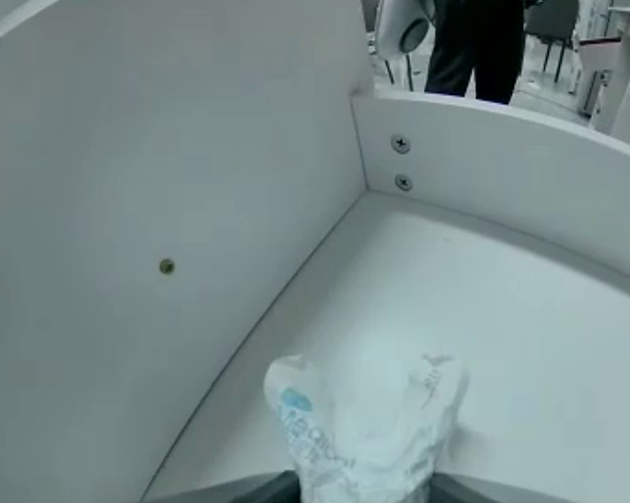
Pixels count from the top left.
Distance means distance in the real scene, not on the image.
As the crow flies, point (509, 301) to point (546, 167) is 9.3 cm.
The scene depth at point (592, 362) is 11.0 cm.
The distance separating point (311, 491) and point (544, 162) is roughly 22.0 cm.
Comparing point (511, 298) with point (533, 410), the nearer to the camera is point (533, 410).
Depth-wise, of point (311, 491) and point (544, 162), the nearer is point (311, 491).
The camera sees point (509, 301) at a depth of 15.4 cm.
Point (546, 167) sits 14.8 cm from the camera.
